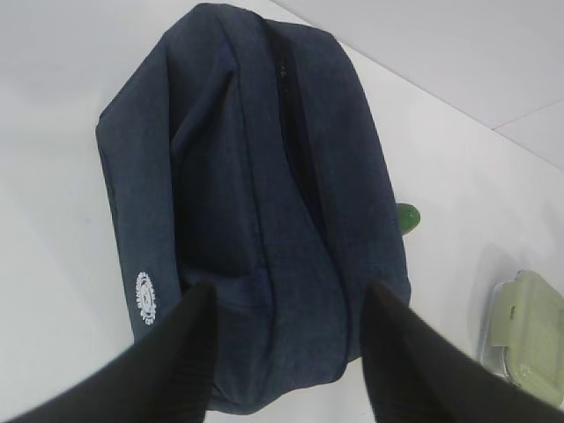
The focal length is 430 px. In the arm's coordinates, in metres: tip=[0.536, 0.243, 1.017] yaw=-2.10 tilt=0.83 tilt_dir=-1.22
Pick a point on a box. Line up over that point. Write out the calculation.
Box: pixel (529, 338)
Spot straight below the gripper: (108, 308)
Offset right in the image: about 0.393 m
Offset up in the image: about -0.024 m
Image right, in the arm's axes = (cos(yaw), sin(yaw)) = (cos(-2.10), sin(-2.10)) = (-0.505, -0.863)
Image up, in the arm's axes = (-sin(yaw), cos(yaw)) = (0.863, -0.505)
Move = offset right * image right + offset up * image up = 0.393 * (-0.505, -0.863) + (-0.024) * (0.863, -0.505) = (-0.219, -0.327) m
Target = tip + move = (0.536, 0.243) + (-0.219, -0.327) = (0.317, -0.084) m
Length of the move = sqrt((-0.219)^2 + (-0.327)^2) = 0.394 m
Lined up already (within 0.02 m)? 0.394 >= 0.02, so no
